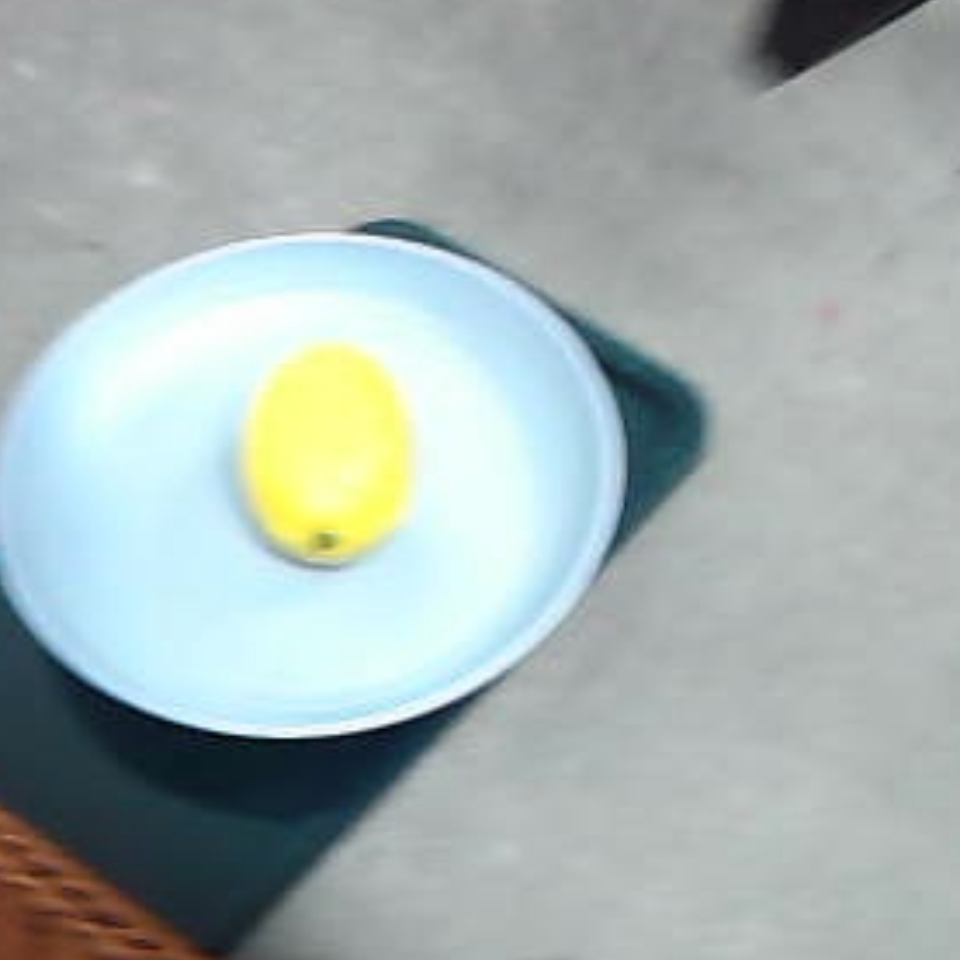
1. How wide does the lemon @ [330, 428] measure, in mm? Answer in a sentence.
From the image, the width of the lemon @ [330, 428] is estimated at 53 mm.
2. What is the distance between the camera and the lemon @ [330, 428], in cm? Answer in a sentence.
The estimated depth of the lemon @ [330, 428] from the camera is 48.6 cm.
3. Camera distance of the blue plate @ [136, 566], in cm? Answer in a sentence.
The blue plate @ [136, 566] is at a depth of 52.1 cm.
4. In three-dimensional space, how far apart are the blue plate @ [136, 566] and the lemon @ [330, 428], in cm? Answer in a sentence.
The blue plate @ [136, 566] and the lemon @ [330, 428] sit about 8.5 cm from each other.
